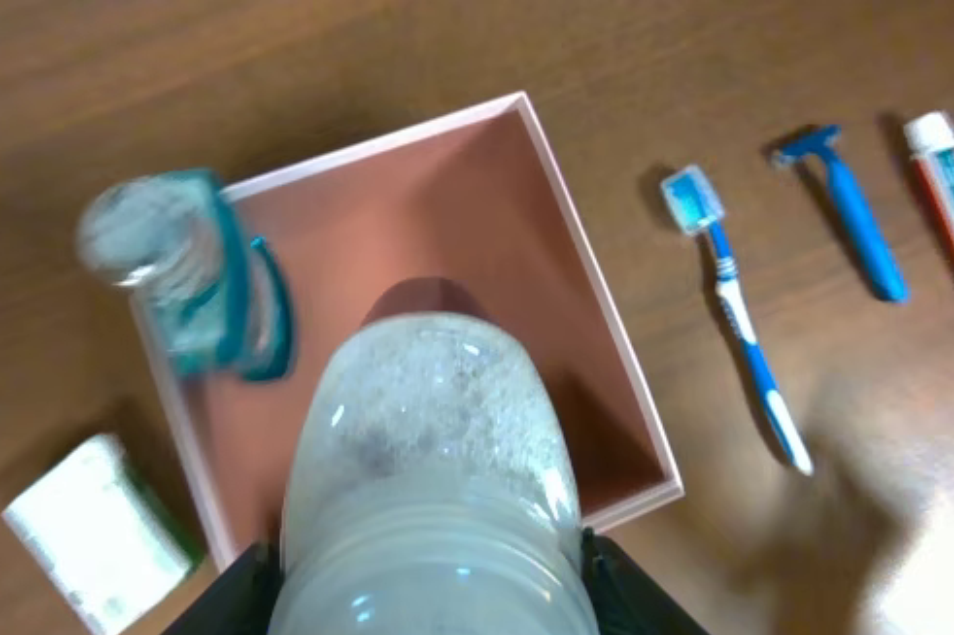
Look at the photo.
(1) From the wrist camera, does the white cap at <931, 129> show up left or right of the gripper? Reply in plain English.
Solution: From the hand's current position, the white cap at <931, 129> is to the right.
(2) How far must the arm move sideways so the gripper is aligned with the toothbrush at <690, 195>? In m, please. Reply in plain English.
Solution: The left-right offset of the toothbrush at <690, 195> with respect to the end effector is 0.146 m right.
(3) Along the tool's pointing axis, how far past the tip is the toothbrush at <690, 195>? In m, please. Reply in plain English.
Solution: The along-axis distance from the fingertips to the toothbrush at <690, 195> works out to 0.300 m.
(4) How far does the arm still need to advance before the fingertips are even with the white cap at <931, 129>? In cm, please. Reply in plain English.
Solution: In the pointing direction, the distance still to close between the jaws and the white cap at <931, 129> is 33.0 cm.
